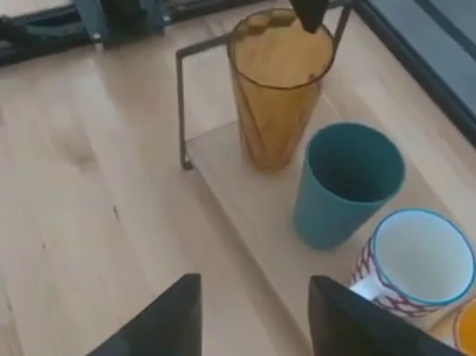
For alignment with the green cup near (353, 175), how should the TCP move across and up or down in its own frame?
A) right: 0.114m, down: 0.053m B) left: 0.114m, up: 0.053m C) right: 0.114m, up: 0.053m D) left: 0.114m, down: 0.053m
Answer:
A
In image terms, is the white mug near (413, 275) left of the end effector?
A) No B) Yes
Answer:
A
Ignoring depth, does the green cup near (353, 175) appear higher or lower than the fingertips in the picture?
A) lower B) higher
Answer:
B
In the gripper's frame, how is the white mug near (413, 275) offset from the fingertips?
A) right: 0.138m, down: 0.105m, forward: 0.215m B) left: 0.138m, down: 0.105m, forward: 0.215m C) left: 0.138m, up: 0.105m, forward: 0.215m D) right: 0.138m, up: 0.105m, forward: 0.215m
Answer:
A
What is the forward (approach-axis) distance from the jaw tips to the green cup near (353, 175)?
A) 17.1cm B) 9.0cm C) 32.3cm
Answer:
C
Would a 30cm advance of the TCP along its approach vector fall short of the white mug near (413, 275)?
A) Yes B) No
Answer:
B
